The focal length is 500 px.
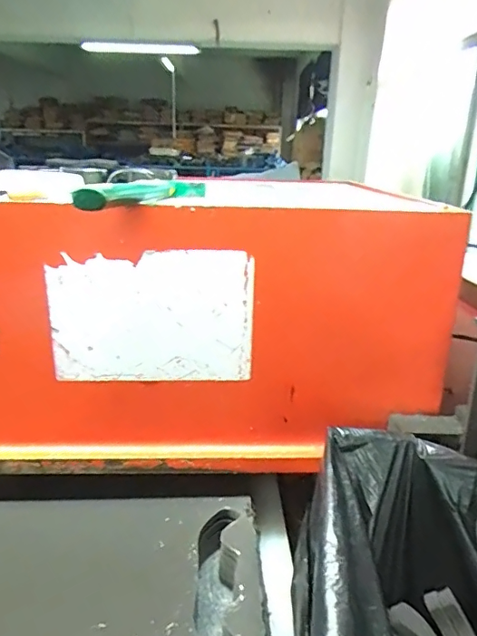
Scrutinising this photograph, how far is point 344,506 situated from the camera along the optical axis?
54.0 cm

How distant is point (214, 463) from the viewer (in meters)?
0.677

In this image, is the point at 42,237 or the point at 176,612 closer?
the point at 176,612

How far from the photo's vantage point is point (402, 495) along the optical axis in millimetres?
591

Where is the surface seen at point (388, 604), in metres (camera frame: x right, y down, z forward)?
(0.176, 0.337, 0.591)

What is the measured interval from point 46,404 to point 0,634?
0.826 ft

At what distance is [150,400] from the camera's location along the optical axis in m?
0.659

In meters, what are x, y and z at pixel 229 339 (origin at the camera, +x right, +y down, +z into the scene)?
(-0.011, 0.027, 0.639)

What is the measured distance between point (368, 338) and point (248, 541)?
0.981ft

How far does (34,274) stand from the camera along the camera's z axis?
59.0 cm

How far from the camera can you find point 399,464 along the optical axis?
0.588 m

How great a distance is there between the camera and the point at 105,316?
61.8cm

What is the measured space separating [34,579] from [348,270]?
1.692 ft

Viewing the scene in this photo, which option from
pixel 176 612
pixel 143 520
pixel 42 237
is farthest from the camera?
pixel 143 520

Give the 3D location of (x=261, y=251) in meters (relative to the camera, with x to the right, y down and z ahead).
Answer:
(0.028, -0.082, 0.619)

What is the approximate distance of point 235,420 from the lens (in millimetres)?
678

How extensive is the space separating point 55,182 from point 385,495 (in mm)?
597

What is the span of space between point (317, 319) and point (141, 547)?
35.7 centimetres

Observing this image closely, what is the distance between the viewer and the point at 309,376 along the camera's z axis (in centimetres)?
67.8

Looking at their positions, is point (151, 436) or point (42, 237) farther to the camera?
point (151, 436)

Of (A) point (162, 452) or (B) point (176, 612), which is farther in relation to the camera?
(A) point (162, 452)

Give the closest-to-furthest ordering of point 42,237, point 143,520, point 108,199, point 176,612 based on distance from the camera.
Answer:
1. point 108,199
2. point 176,612
3. point 42,237
4. point 143,520

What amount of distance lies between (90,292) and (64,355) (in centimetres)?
9.0
